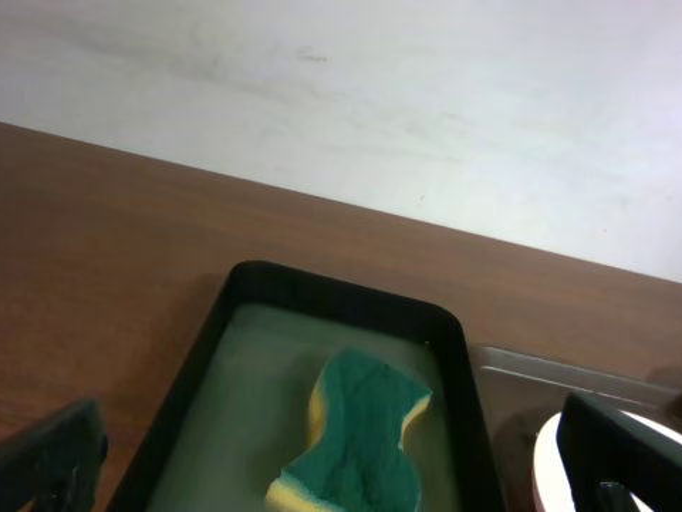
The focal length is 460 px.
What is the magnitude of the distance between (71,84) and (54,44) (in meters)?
0.045

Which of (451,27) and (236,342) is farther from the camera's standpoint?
(451,27)

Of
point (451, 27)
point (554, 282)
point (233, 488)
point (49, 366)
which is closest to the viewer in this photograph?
point (233, 488)

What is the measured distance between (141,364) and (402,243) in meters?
0.343

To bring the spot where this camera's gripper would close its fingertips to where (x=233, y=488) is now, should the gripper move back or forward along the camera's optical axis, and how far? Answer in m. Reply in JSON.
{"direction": "forward", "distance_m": 0.151}

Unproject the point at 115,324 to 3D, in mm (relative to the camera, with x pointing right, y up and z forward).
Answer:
(-162, -50, 329)

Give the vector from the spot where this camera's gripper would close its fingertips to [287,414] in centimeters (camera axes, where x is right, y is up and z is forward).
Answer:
(-3.2, -6.9, 20.3)

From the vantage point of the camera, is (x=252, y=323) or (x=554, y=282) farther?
(x=554, y=282)

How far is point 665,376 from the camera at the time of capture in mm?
461

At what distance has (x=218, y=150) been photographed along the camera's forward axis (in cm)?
59.6

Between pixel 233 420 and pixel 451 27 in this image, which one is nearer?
pixel 233 420

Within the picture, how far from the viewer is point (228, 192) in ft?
1.838

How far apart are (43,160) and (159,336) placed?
1.056 feet

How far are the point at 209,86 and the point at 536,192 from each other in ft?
1.463

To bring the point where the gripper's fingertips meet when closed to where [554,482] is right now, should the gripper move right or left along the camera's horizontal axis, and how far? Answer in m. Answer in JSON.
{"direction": "right", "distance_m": 0.140}

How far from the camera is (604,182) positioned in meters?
0.617

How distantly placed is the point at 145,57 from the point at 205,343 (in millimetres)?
403

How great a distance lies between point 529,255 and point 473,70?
0.840ft

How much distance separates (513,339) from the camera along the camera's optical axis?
0.448m

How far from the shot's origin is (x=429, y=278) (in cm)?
51.1

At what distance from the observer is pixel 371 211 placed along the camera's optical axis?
2.050 feet

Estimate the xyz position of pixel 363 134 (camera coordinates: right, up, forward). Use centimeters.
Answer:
(2.8, 15.4, 58.7)

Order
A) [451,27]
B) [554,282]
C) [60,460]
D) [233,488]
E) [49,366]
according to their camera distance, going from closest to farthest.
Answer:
[60,460]
[233,488]
[49,366]
[451,27]
[554,282]

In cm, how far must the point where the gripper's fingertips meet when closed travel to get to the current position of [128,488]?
16.4

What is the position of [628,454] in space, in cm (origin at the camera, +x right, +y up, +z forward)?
(4.6, -3.2, 7.4)

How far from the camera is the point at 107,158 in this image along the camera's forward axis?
0.555 m

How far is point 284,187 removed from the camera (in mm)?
621
